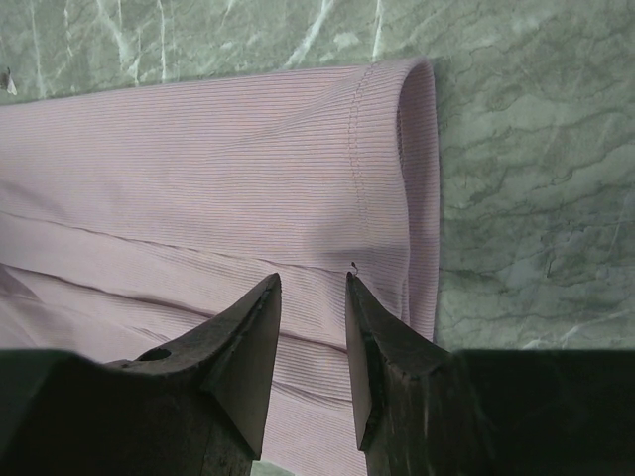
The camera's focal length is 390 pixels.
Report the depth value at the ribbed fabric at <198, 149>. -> 7.0 inches
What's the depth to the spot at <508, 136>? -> 5.1 inches
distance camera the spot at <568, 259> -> 5.3 inches
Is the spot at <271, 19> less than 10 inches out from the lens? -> Yep
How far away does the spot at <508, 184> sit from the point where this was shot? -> 5.3 inches
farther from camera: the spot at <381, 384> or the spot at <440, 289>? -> The spot at <440, 289>
